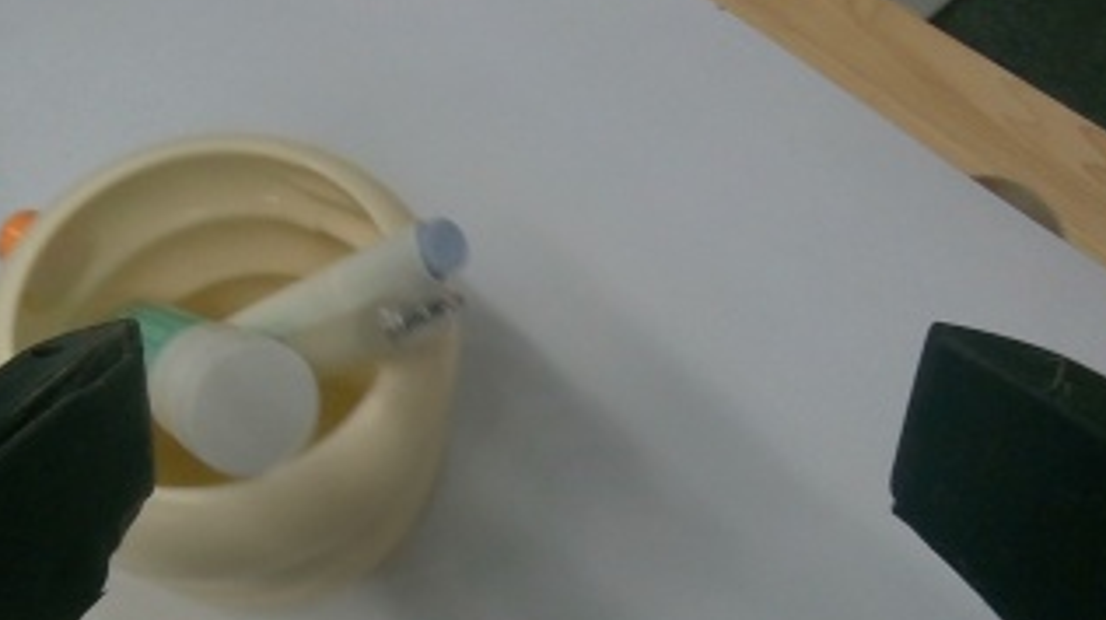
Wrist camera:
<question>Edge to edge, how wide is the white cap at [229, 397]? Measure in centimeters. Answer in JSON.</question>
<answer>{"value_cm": 3.0}</answer>
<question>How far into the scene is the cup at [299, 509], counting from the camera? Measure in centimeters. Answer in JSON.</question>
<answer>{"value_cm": 14.3}</answer>
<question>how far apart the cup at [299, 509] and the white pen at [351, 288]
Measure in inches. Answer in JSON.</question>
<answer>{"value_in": 1.7}</answer>
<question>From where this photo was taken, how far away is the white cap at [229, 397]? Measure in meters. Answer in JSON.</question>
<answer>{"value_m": 0.136}</answer>
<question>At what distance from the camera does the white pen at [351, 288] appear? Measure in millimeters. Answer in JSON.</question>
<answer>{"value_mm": 149}</answer>
